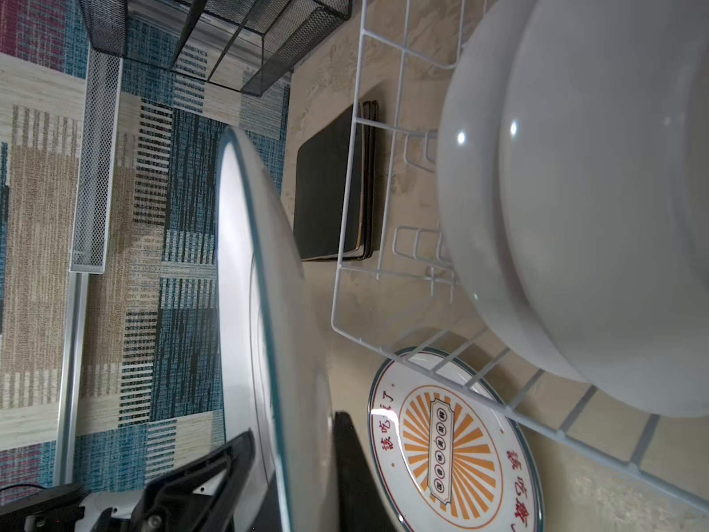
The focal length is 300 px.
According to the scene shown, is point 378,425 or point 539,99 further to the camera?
point 378,425

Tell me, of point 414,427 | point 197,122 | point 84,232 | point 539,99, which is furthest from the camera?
point 197,122

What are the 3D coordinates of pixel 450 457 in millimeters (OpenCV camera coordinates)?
(97, 185, 326)

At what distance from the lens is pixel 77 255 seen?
19.75 inches

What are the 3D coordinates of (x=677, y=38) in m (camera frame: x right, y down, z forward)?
(0.106, -0.071, 0.111)

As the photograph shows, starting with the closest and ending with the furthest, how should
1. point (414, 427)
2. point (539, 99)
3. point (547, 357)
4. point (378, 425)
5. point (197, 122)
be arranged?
point (539, 99) → point (547, 357) → point (414, 427) → point (378, 425) → point (197, 122)

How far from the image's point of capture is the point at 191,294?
26.86 inches

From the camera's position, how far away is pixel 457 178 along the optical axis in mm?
133

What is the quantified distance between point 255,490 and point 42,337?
63.5cm

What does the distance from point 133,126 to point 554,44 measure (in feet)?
2.401

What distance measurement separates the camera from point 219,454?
0.526ft

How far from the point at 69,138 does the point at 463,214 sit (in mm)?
738

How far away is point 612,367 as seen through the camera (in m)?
0.130

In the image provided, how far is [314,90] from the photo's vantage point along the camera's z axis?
608 mm

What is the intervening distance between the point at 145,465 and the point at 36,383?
11.58 inches

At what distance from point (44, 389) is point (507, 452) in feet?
2.587

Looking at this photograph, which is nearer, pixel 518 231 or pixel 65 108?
pixel 518 231

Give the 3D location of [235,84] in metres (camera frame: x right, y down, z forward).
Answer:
(-0.288, -0.409, 0.689)

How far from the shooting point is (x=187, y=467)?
0.172 meters

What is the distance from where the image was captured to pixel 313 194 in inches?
20.12

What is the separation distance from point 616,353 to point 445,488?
274 millimetres

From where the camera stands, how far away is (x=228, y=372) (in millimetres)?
181

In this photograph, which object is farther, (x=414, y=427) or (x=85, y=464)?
(x=85, y=464)
